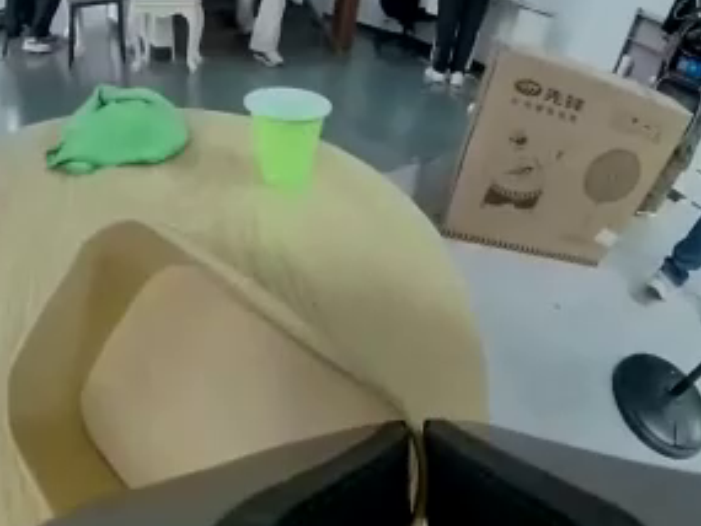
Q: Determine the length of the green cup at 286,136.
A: Maybe 9.5 cm.
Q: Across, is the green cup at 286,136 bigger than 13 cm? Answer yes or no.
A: No
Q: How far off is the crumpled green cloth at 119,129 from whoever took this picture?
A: Roughly 32.2 cm from the viewpoint.
